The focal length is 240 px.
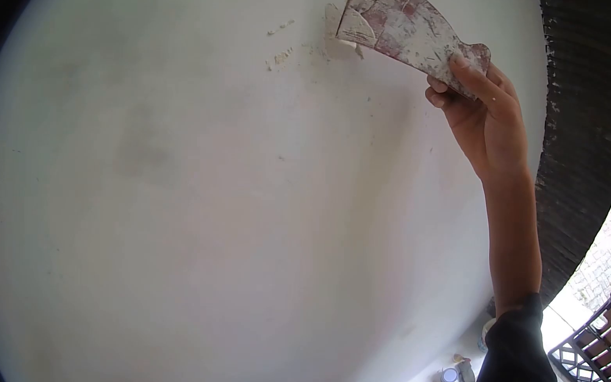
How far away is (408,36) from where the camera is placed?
0.14m

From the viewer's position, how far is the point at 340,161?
0.20m

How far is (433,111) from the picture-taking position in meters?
0.23

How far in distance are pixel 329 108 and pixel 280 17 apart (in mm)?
82

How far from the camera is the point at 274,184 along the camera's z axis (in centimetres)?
18.8

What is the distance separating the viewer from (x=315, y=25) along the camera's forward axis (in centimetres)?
14.8

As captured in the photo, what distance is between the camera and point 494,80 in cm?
14.0

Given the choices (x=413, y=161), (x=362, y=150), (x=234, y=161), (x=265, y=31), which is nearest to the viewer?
(x=265, y=31)

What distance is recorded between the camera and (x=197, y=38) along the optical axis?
0.434 feet

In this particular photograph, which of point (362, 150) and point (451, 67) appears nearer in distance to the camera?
point (451, 67)

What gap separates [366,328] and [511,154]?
1.089 ft

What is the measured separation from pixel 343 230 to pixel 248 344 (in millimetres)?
175

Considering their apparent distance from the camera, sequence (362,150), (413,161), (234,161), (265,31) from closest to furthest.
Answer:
(265,31)
(234,161)
(362,150)
(413,161)

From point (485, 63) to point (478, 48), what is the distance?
0.59 inches

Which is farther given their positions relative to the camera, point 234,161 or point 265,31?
point 234,161

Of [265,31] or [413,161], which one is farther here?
[413,161]

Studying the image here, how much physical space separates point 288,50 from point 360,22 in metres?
0.06

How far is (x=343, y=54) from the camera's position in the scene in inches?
6.54

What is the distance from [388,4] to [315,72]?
80 mm

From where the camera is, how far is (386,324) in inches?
14.54

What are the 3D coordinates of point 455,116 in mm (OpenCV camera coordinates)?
(139, -74, 187)

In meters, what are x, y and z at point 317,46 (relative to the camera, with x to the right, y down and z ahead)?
(0.006, -0.108, 0.156)

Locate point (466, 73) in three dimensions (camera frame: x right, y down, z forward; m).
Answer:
(0.119, -0.094, 0.137)
